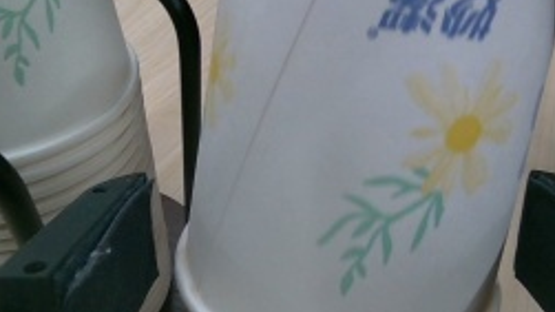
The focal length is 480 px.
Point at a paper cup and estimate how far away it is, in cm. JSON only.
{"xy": [385, 32], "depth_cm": 6.2}
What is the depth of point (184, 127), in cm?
16.0
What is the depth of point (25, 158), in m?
0.104
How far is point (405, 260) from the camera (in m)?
0.074
